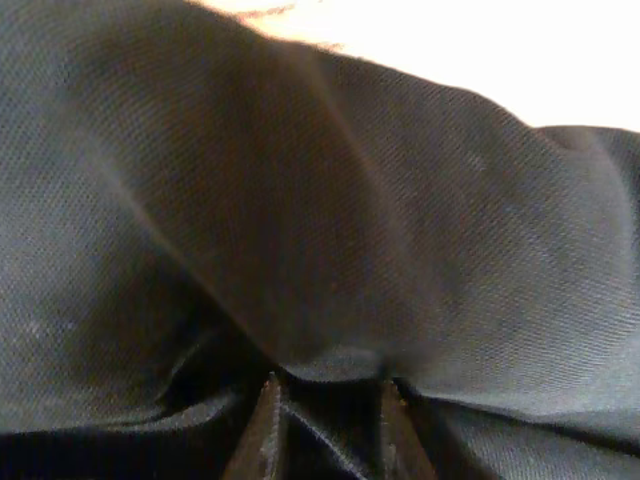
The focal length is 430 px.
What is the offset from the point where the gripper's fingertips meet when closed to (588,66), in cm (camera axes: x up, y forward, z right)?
(7.6, 0.5, 6.2)

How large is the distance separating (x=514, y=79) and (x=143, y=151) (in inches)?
3.33

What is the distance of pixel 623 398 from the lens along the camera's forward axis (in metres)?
0.10

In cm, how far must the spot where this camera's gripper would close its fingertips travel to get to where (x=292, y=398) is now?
0.8

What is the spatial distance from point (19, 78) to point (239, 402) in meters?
0.07

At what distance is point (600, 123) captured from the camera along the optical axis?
0.10 metres

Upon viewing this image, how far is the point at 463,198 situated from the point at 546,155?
0.062 feet

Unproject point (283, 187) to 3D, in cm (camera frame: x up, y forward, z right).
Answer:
(1.0, 8.1, -0.7)

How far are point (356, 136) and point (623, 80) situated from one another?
7.1 centimetres

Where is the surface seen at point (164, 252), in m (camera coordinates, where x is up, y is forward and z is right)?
(-0.002, 0.083, -0.029)

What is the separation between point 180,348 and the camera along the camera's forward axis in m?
0.09

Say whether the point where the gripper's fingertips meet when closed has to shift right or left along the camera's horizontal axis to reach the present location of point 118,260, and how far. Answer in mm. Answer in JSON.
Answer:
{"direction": "left", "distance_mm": 40}

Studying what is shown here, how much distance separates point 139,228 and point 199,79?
2.9cm

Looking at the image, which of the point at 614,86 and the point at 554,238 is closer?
the point at 554,238

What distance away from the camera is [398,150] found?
0.09 metres

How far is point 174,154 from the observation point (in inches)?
2.96

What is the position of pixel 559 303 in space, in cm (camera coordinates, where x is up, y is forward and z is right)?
(-1.2, 8.2, 4.7)

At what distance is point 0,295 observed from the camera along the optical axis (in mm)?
83

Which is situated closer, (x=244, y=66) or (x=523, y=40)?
(x=244, y=66)

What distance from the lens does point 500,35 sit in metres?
0.10

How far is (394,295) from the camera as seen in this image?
82 millimetres

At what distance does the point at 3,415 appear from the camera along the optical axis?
0.297ft

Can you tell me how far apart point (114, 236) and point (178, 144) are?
2.2cm
